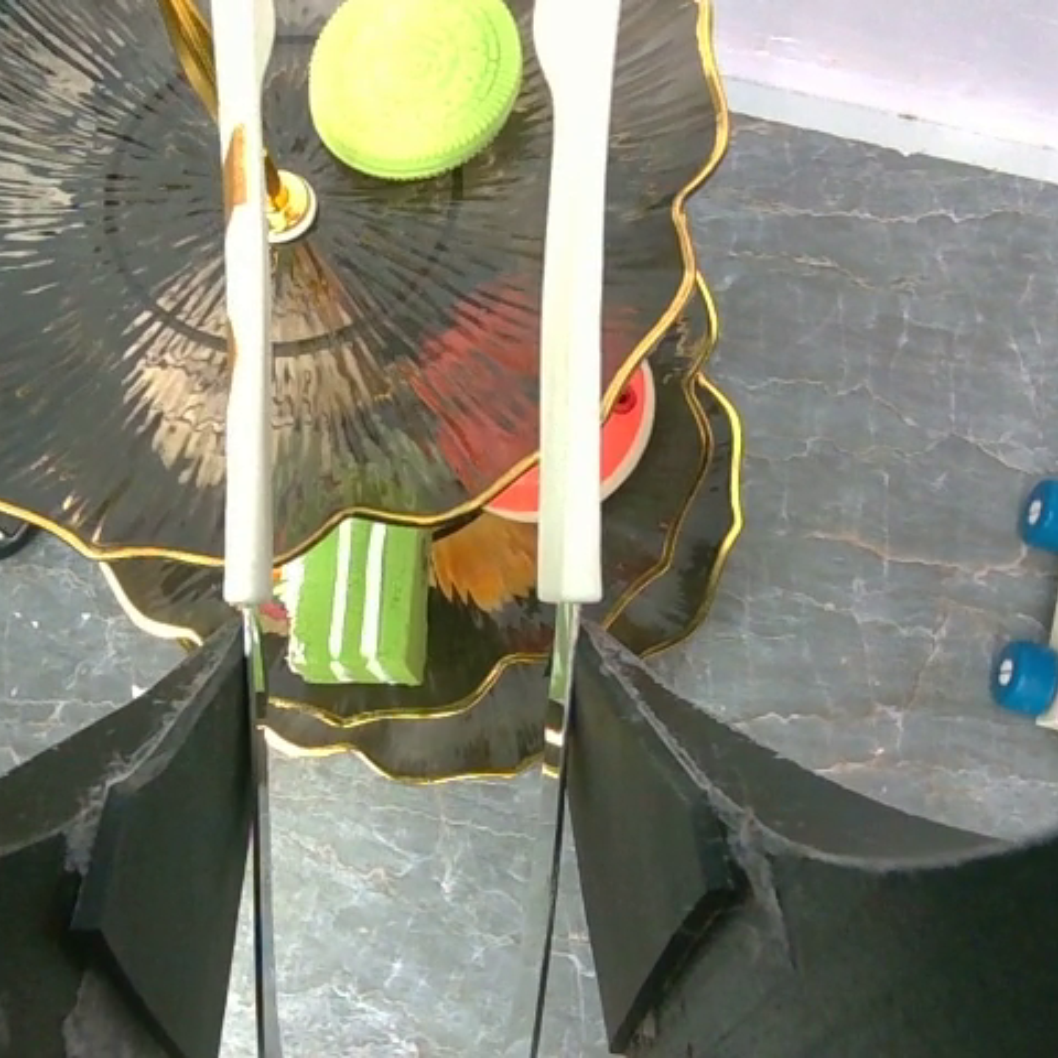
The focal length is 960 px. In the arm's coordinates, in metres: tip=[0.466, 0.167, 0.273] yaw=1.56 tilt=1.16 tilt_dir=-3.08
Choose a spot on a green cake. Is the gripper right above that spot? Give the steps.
Green cake: pixel (353, 589)
Spot straight below the gripper: (520, 730)
Error right in the picture ~ -0.036 m
Error up in the picture ~ 0.032 m
Picture right, in the arm's axes = (cos(yaw), sin(yaw)) = (cos(1.56), sin(1.56)) = (0.011, 1.000)
Picture up, in the arm's axes = (-sin(yaw), cos(yaw)) = (-1.000, 0.011)
Move = error right * picture right + error up * picture up = -0.036 * (0.011, 1.000) + 0.032 * (-1.000, 0.011) = (-0.032, -0.036) m
Target = tip + move = (0.466, 0.167) + (-0.032, -0.036) = (0.434, 0.131) m
Length of the move = sqrt((-0.032)**2 + (-0.036)**2) = 0.048 m
Lined up (within 0.02 m)? 0.048 >= 0.02, so no
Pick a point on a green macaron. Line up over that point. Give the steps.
Green macaron: pixel (417, 60)
Spot straight below the gripper: (520, 730)
Error right in the picture ~ -0.002 m
Error up in the picture ~ 0.123 m
Picture right, in the arm's axes = (cos(yaw), sin(yaw)) = (cos(1.56), sin(1.56)) = (0.011, 1.000)
Picture up, in the arm's axes = (-sin(yaw), cos(yaw)) = (-1.000, 0.011)
Move = error right * picture right + error up * picture up = -0.002 * (0.011, 1.000) + 0.123 * (-1.000, 0.011) = (-0.123, -0.001) m
Target = tip + move = (0.466, 0.167) + (-0.123, -0.001) = (0.343, 0.166) m
Length of the move = sqrt((-0.123)**2 + (-0.001)**2) = 0.123 m
Lined up already (within 0.02 m)? 0.123 >= 0.02, so no
